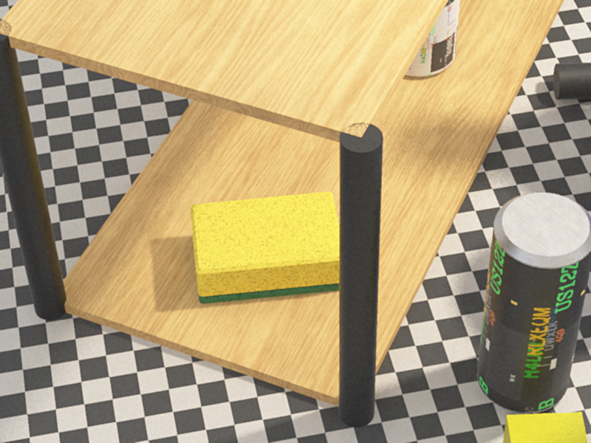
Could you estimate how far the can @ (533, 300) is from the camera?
31 inches from the camera.
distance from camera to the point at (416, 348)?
About 35 inches from the camera.
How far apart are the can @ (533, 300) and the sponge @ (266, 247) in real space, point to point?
7 inches
